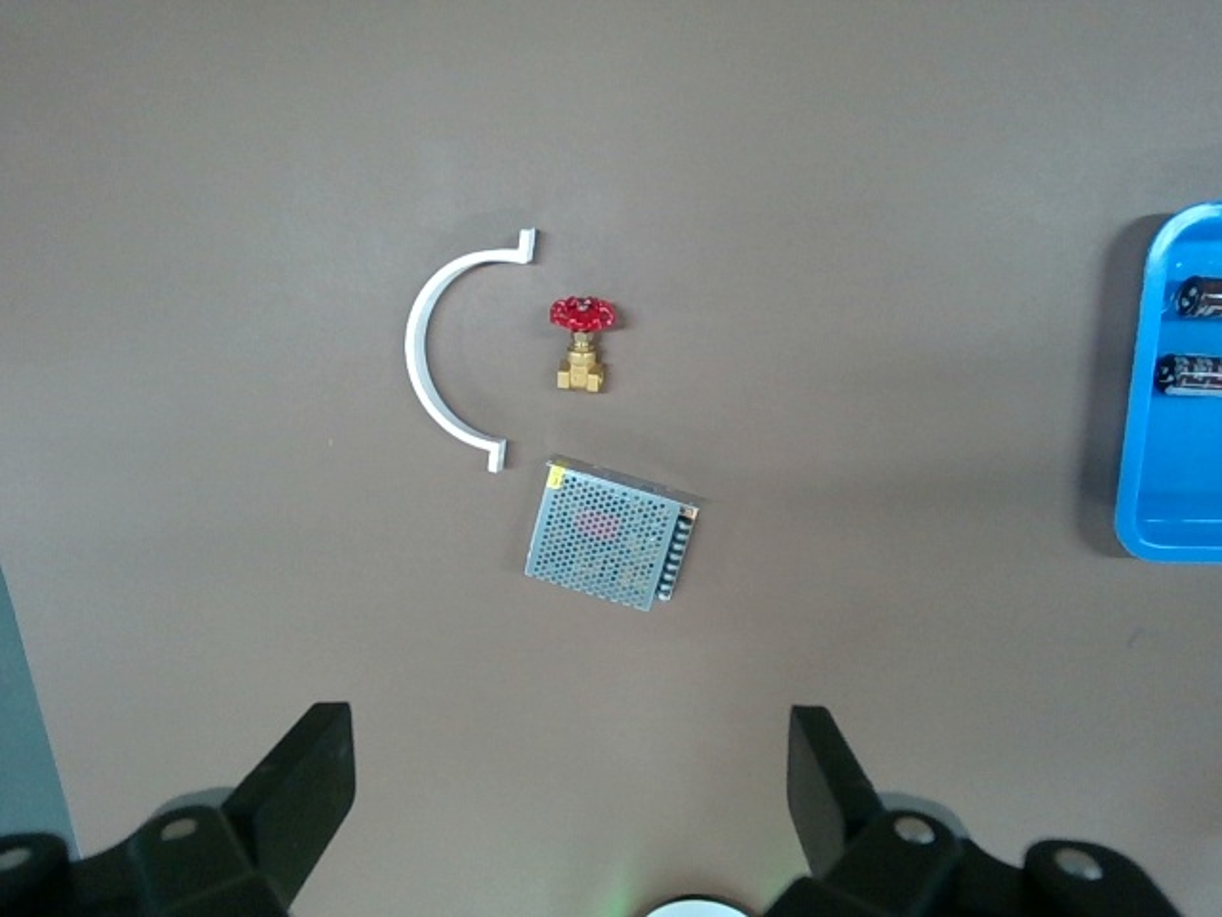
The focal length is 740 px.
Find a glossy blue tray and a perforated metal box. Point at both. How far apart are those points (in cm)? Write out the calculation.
Glossy blue tray: at (1169, 497), depth: about 58.3 cm
Perforated metal box: at (613, 533), depth: about 61.1 cm
Difference in the image plane: about 44.3 cm
Depth difference = 61.1 - 58.3 = 2.8 cm
Distance = sqrt(difference in the image plane^2 + depth difference^2) = sqrt(44.3^2 + 2.8^2) = 44.4 cm
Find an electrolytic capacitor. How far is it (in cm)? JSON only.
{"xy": [1180, 373], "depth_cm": 53.8}
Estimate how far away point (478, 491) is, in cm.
65.3
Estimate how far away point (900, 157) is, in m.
0.553
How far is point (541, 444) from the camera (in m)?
0.636
